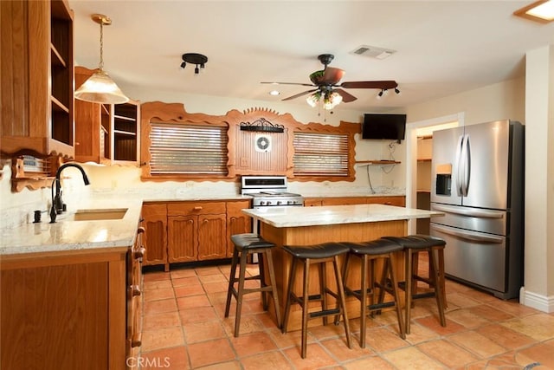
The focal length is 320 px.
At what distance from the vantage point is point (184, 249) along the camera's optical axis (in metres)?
4.11

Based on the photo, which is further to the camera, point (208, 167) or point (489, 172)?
point (208, 167)

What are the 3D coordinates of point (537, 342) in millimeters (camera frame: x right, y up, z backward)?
(1923, -1161, -2338)

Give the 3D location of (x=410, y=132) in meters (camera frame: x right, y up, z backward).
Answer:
(2.19, 0.86, -5.20)

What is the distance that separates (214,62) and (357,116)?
10.3 feet

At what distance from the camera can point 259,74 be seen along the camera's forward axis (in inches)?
144

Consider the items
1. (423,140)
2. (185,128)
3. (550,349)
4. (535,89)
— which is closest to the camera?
(550,349)

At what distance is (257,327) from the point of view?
255 centimetres

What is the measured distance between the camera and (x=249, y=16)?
7.63 ft

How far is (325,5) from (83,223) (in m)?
2.15

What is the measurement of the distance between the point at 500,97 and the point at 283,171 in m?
3.03

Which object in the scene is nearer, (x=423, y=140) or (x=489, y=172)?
(x=489, y=172)

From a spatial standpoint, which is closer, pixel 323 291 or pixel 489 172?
pixel 323 291

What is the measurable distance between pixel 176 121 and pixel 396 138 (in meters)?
3.54

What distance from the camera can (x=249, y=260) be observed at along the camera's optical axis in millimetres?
4348

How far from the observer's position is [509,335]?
243 cm

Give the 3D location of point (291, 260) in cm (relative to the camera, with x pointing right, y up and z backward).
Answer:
(11, -59, -249)

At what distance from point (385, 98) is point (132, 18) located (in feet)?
11.8

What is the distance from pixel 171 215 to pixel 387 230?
2597mm

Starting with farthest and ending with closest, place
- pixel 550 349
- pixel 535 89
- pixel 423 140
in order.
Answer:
1. pixel 423 140
2. pixel 535 89
3. pixel 550 349

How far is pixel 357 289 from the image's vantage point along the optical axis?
2.72 m

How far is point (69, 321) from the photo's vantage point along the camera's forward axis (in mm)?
1470

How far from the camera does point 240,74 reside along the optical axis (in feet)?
11.9
